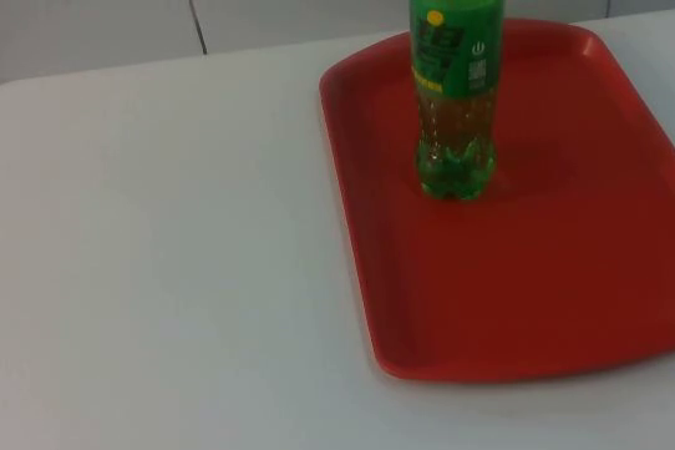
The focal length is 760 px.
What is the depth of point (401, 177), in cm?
59.7
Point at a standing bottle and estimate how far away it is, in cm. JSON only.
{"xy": [456, 111], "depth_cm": 51.4}
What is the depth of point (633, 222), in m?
0.55
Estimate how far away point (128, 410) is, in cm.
47.1
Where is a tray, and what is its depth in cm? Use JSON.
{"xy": [561, 299], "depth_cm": 50.9}
